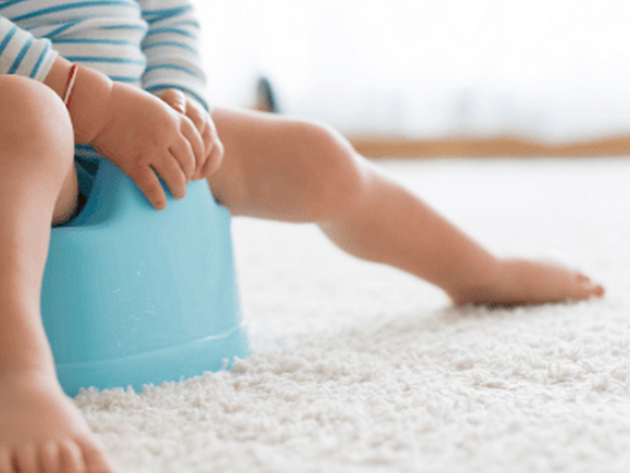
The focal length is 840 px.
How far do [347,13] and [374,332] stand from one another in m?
1.86

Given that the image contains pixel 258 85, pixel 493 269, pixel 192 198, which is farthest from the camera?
pixel 258 85

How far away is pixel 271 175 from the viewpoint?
2.31 feet

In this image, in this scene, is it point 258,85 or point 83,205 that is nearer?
point 83,205

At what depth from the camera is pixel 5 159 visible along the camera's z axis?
19.9 inches

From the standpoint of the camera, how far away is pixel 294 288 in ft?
3.11

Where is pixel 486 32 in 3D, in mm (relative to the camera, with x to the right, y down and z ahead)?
(470, -559, 2287)

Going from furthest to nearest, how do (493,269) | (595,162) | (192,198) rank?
(595,162)
(493,269)
(192,198)

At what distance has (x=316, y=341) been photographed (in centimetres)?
71

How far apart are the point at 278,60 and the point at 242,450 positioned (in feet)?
7.13

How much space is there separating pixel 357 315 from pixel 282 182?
0.18m

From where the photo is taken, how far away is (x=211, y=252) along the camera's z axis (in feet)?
2.11

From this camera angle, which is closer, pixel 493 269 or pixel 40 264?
pixel 40 264

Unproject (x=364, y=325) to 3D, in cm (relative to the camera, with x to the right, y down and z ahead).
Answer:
(4, 8, 77)

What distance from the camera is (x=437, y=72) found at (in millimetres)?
2355

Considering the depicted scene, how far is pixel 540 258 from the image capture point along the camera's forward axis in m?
0.83

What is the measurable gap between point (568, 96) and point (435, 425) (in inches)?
75.9

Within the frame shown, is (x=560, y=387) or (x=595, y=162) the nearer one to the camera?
(x=560, y=387)

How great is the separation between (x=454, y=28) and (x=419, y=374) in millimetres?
1876

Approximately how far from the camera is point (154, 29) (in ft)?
2.59

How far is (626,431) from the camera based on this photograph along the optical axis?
47 cm

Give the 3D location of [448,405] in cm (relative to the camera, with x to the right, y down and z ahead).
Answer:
(8, 10, 52)

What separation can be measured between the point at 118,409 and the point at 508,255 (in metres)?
0.44
